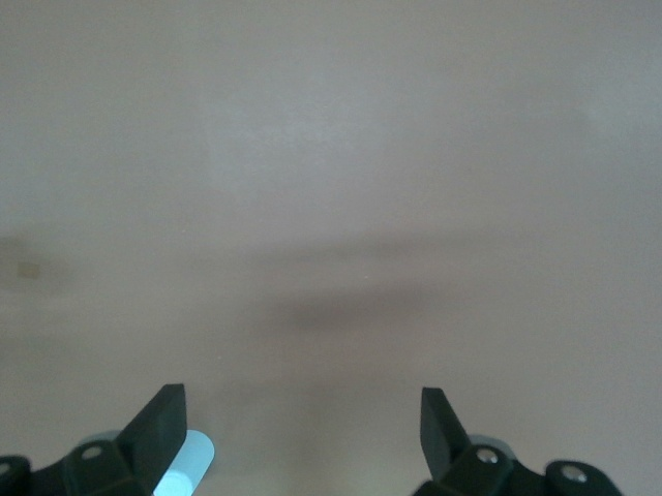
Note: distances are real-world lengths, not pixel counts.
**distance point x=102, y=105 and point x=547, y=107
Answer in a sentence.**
They're about 24.4 inches apart.

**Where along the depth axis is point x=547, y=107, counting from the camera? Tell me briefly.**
About 22.2 inches from the camera.

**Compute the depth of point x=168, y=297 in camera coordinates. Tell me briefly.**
Roughly 23.4 inches.

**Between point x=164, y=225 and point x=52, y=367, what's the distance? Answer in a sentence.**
It's about 11.3 inches.

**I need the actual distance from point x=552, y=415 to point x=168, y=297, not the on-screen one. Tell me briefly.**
Roughly 25.1 inches in a straight line.

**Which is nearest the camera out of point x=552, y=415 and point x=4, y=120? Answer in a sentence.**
Point x=4, y=120 is nearer.

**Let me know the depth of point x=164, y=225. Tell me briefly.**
Around 22.6 inches.

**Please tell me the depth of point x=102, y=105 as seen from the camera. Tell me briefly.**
Looks like 21.4 inches.

